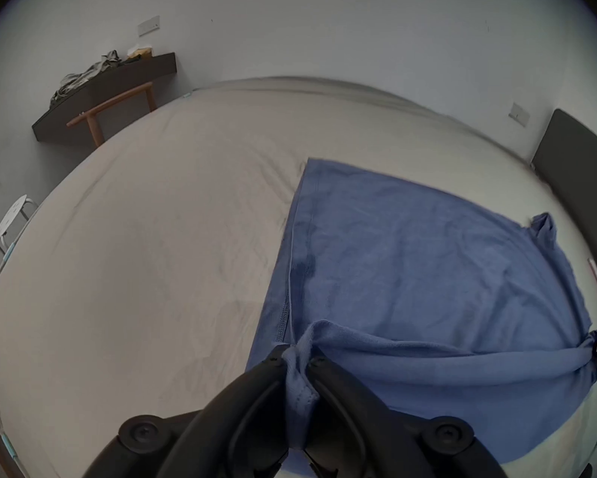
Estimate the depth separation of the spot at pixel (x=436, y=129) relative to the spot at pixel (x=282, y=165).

26.9 centimeters.

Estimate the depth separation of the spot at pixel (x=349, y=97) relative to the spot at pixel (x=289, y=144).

33.3 centimeters.

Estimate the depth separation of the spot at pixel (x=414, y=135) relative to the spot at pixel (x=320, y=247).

27.1 centimeters.

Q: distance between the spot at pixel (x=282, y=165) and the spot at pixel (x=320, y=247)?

15.6 centimeters.

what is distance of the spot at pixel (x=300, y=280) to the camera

17.4 centimeters.

